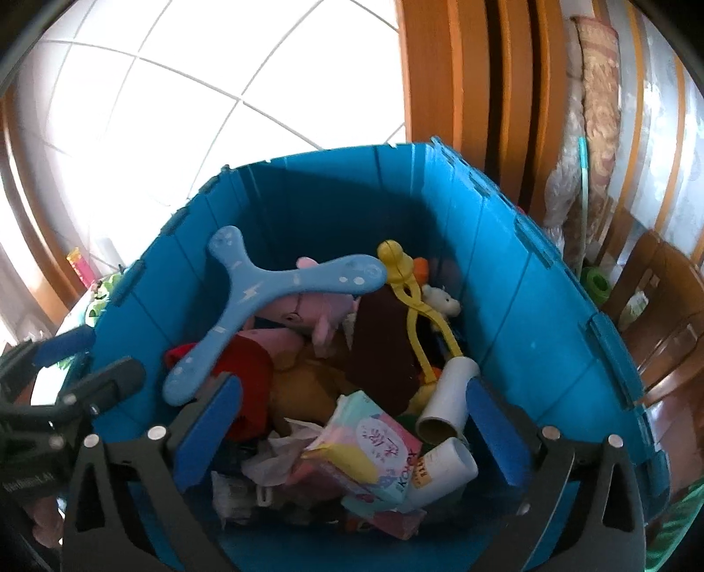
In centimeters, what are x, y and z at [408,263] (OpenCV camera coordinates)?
(7.6, -4.4, 35.7)

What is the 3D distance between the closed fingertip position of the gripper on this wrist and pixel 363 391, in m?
0.124

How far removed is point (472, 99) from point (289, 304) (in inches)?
24.64

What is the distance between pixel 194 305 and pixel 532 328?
1.196 feet

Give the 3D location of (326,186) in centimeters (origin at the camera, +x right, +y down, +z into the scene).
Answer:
(-4.7, -20.4, 47.4)

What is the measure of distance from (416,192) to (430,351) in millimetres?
309

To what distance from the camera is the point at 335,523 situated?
239 millimetres

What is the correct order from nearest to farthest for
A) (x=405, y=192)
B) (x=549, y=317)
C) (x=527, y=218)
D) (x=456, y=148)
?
(x=549, y=317) < (x=527, y=218) < (x=405, y=192) < (x=456, y=148)

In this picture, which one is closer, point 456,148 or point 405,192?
point 405,192

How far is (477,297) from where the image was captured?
0.959ft

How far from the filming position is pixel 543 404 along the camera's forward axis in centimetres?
15.5

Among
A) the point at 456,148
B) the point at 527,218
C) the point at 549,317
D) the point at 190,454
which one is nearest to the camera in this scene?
the point at 190,454

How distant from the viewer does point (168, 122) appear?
1.730 ft

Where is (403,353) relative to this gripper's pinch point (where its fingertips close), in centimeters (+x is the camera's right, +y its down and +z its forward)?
(5.1, 2.1, 13.8)

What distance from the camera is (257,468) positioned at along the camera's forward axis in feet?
0.787

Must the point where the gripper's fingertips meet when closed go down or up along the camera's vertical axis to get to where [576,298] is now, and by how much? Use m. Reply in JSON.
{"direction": "up", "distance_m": 0.035}

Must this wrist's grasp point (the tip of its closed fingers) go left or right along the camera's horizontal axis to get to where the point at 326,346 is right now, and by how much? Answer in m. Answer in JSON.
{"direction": "left", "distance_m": 0.031}

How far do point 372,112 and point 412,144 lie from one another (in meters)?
0.305

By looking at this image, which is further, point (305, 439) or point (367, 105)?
point (367, 105)

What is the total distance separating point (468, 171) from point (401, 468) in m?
0.327

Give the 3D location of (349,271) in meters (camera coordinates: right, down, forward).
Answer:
(-0.003, -0.026, 0.280)

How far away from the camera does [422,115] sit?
0.538m

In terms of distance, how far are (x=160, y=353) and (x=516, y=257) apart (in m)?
0.359

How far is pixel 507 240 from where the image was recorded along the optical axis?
0.715 ft

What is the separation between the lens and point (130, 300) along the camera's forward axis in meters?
0.200

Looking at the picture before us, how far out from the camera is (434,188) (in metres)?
0.421

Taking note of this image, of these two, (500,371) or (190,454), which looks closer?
(190,454)
